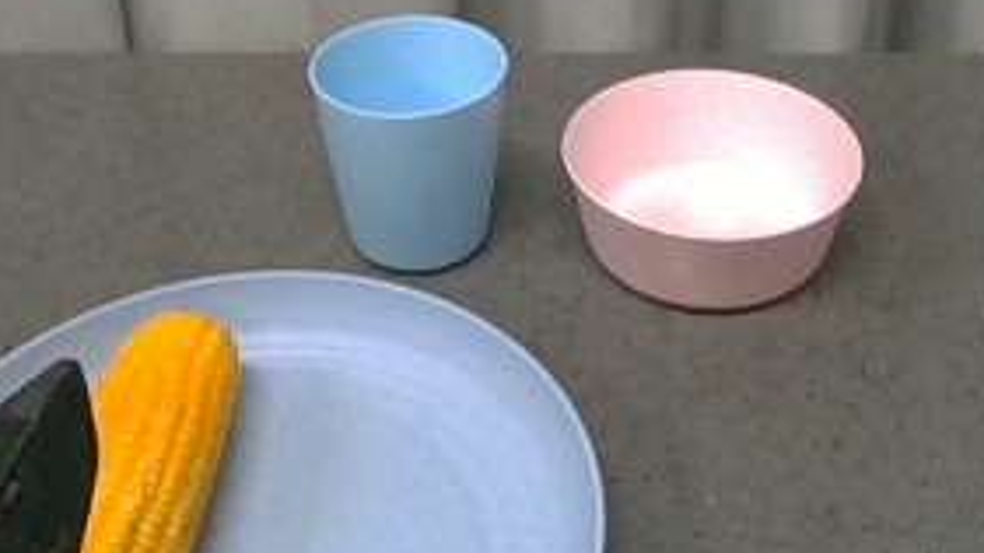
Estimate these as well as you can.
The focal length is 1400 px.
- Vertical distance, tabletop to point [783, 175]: 1.6 cm
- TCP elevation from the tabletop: 27.7 cm
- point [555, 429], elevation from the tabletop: 2.4 cm
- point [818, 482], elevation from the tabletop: 0.0 cm
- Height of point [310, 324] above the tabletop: 1.5 cm
